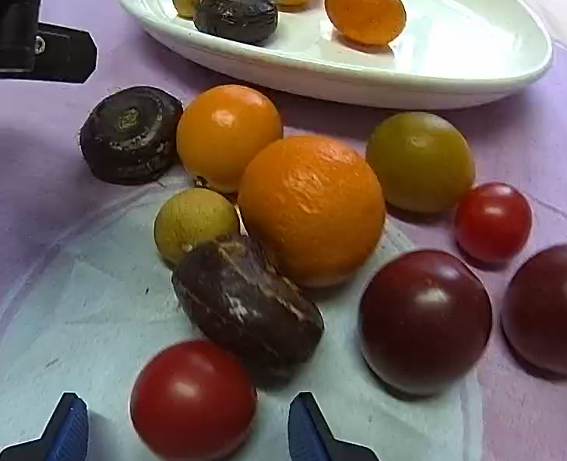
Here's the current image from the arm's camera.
(1) distance camera the point at (166, 395)
Answer in centimeters.
Solution: 10.1 centimeters
(2) Now find how far the point at (230, 267) is from the point at (412, 126). Answer in centimeters.
Solution: 9.1 centimeters
(3) Can you tell how much farther the camera is from the point at (110, 218) than from the point at (267, 158)? Answer in centimeters.
Solution: 2.6 centimeters
(4) Please tell me the depth of the point at (67, 425) as seen from the camera. Answer in centimeters.
Solution: 9.3 centimeters
(5) Tell which is farther away: the point at (412, 126) or the point at (34, 343).
Solution: The point at (412, 126)
(6) Give me the range from the camera to the point at (230, 267). Answer in centimeters.
Solution: 11.2 centimeters
(7) Please compute the straight-line distance between the point at (267, 158) and the point at (34, 343). Answer in centimeters.
Solution: 9.0 centimeters
